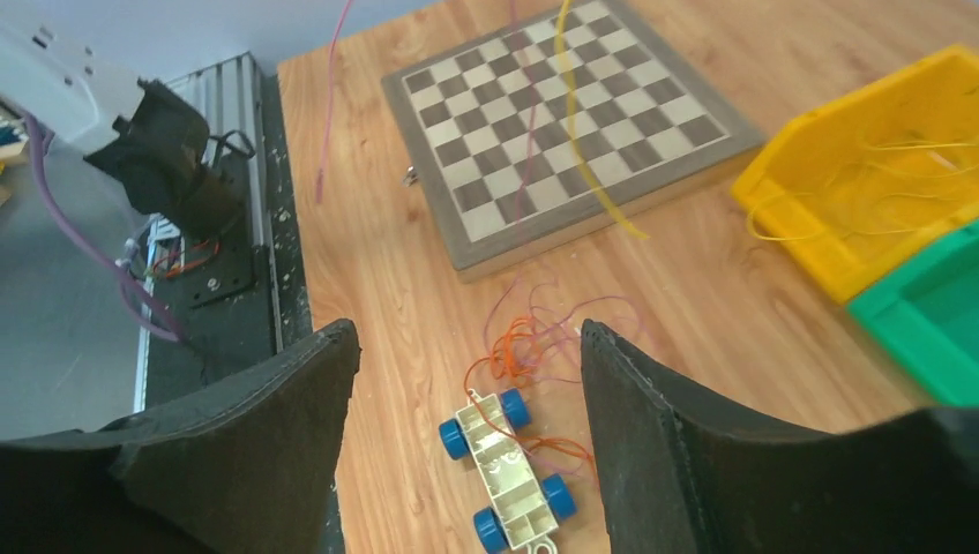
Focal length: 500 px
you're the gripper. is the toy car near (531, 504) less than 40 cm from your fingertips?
yes
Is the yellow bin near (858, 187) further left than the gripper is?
no
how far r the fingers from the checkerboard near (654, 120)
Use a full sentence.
The separation between the fingertips and the checkerboard near (654, 120) measures 37.9 cm.
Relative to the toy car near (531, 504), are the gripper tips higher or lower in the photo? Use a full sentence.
The gripper tips are higher in the photo.
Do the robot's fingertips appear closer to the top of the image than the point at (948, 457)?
Yes.
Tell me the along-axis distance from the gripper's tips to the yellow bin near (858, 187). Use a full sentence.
The yellow bin near (858, 187) lies ahead of the gripper tips, along the gripper axis, by 23.2 cm.
